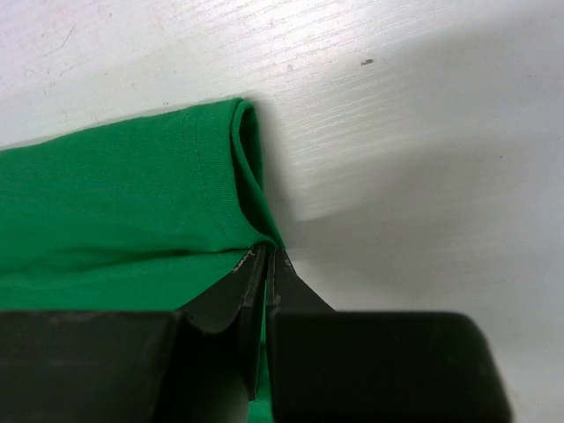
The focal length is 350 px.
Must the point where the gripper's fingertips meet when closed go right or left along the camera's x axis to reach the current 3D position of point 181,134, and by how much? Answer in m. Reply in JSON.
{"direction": "left", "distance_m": 0.034}

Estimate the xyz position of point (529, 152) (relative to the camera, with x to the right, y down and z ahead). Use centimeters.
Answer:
(8.9, -2.3, 12.2)

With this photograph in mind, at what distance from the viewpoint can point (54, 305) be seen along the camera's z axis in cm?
22.0

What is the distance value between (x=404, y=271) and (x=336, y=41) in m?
0.104

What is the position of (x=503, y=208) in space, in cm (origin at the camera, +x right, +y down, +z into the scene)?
(8.7, -0.3, 13.5)

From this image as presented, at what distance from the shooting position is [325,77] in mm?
128

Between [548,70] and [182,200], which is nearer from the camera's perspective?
[548,70]

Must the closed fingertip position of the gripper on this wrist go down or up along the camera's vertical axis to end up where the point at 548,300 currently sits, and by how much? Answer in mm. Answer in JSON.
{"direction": "down", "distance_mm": 20}

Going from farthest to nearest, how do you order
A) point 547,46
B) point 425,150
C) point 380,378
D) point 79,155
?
point 79,155
point 425,150
point 547,46
point 380,378

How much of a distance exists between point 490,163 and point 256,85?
94 mm

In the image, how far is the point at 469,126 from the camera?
0.405ft

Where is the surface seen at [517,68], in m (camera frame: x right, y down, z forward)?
(0.077, -0.048, 0.111)

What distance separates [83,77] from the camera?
156 millimetres

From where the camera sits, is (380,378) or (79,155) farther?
(79,155)

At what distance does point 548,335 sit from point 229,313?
0.526 ft

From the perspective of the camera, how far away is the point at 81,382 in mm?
31

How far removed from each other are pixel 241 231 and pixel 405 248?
74 mm

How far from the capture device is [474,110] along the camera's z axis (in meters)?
0.121

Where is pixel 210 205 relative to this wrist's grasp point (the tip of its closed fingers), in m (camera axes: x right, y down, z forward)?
(-0.024, -0.021, -0.002)

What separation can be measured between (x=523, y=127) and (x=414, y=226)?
54 millimetres

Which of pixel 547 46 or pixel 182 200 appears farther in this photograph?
pixel 182 200

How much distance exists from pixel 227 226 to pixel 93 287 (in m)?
0.108

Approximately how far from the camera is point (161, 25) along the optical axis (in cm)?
13.5

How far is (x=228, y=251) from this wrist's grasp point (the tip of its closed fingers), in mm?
24

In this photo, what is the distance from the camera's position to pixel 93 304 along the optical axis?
0.686 ft

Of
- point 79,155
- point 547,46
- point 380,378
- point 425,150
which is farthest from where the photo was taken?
point 79,155

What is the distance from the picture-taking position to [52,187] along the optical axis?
0.167 metres
